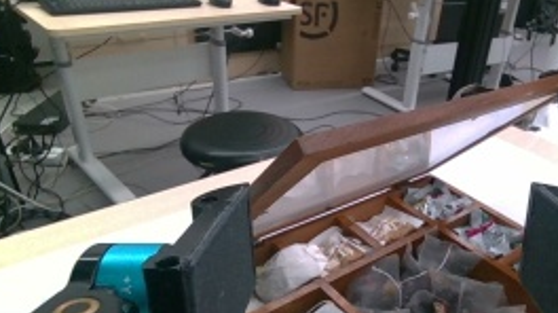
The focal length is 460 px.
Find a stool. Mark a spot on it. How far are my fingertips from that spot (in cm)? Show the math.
Where the fingertips would meet: at (390, 236), depth ~ 11.2 cm
Stool: at (235, 138), depth ~ 112.7 cm
Ahead = object depth - fingertip depth = 112.7 - 11.2 = 101.5 cm
Right of the fingertips ~ -28.5 cm
Down from the fingertips ~ -18.1 cm
Distance = sqrt(ahead**2 + right**2 + down**2) = sqrt(101.5**2 + (-28.5)**2 + (-18.1)**2) = 107.0 cm
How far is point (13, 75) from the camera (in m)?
2.272
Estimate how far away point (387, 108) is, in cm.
263.4
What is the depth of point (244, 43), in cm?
268.8
